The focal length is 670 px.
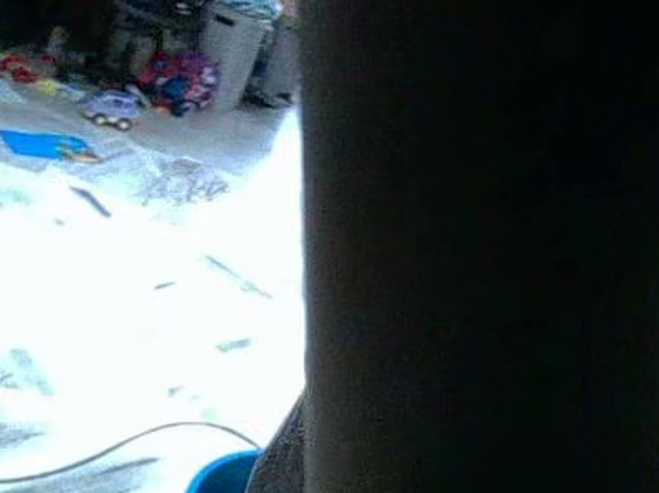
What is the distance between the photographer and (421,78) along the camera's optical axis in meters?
0.06

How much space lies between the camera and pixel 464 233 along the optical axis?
0.06 meters

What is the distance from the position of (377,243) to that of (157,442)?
1.28 metres

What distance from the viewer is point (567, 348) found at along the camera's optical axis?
62 mm

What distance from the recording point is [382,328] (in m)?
0.07

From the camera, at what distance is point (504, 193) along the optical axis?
61mm

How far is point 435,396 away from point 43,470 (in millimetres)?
1200

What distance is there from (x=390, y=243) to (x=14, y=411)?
4.270 feet

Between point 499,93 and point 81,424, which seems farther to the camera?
point 81,424

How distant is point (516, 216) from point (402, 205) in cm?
1.1

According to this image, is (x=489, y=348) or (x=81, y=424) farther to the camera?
(x=81, y=424)

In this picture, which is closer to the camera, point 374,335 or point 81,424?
point 374,335

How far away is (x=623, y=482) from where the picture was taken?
65mm

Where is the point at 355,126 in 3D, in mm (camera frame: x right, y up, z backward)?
(3, 11, -65)

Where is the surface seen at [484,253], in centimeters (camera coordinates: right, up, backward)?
(1.4, -0.1, -6.2)

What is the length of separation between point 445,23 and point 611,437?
4.2 centimetres

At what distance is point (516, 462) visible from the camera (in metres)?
0.07

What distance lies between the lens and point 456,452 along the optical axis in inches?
2.61

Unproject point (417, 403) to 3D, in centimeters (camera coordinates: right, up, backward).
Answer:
(0.9, -1.6, -6.7)

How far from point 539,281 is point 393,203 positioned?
0.60 inches

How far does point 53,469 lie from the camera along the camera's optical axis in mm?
1122
